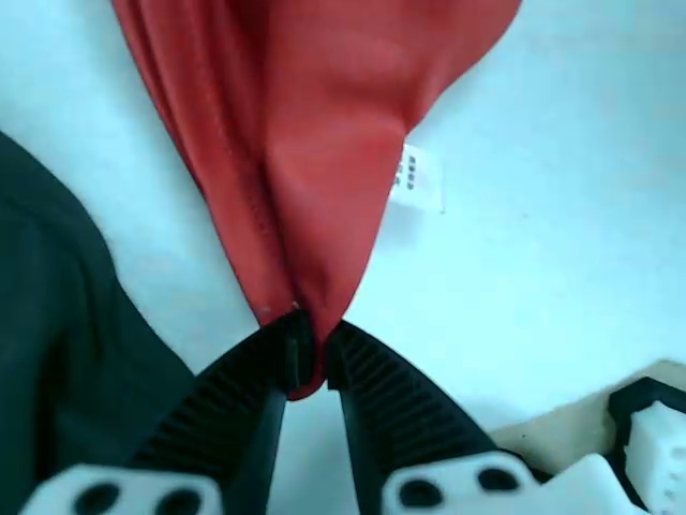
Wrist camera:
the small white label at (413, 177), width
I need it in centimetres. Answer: 1.3
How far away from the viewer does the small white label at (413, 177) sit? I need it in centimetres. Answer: 12.8
